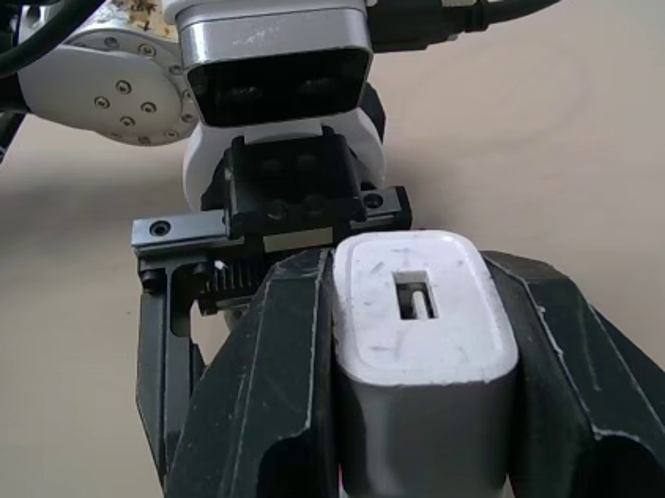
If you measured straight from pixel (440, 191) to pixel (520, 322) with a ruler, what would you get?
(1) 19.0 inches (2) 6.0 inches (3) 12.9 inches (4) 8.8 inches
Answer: (4) 8.8 inches
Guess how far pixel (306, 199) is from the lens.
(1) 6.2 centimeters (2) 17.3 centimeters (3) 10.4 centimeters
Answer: (2) 17.3 centimeters
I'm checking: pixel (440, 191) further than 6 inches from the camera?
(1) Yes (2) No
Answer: (1) Yes
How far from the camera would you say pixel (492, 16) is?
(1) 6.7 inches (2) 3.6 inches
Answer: (1) 6.7 inches
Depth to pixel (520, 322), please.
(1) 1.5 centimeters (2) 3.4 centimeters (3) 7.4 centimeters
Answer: (3) 7.4 centimeters
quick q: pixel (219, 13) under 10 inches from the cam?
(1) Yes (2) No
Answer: (1) Yes
